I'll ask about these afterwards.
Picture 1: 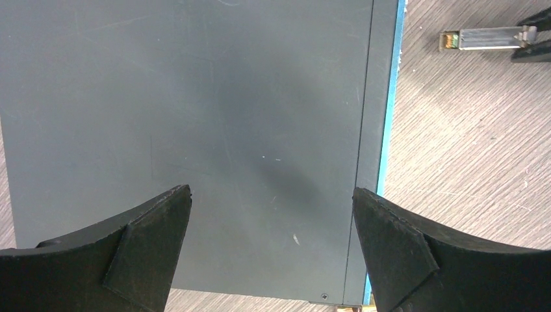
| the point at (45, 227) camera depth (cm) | 22 |
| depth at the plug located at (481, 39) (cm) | 19 |
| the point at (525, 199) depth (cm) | 23 |
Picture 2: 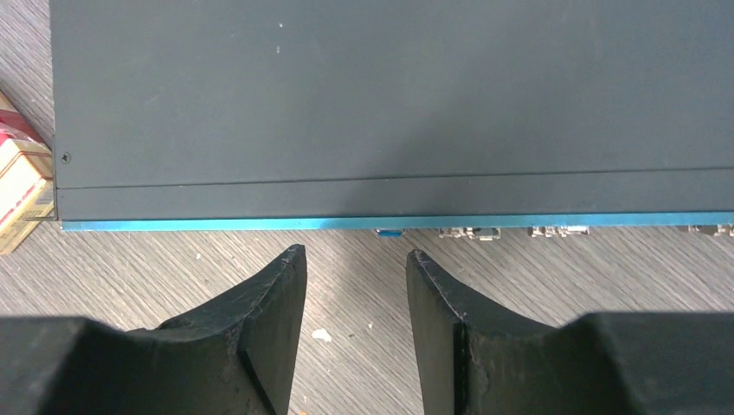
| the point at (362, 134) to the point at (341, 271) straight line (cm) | 8 |
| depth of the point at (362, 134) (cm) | 15 |
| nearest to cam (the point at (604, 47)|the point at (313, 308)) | point at (604, 47) |
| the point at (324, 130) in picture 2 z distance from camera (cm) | 16 |
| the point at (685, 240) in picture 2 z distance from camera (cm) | 18 |
